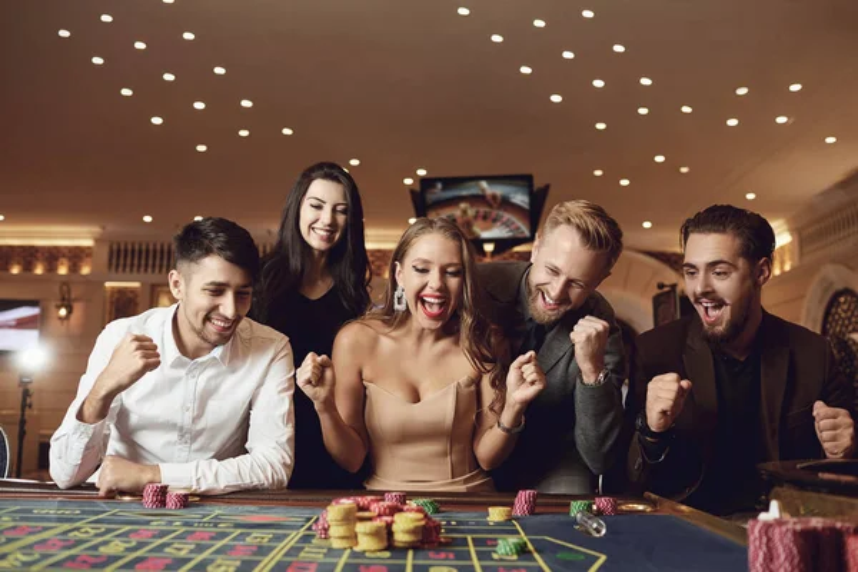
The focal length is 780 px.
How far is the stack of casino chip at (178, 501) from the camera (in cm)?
170.3
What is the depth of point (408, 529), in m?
1.32
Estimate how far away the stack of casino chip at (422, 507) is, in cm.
170.1
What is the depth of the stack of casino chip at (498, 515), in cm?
161.8
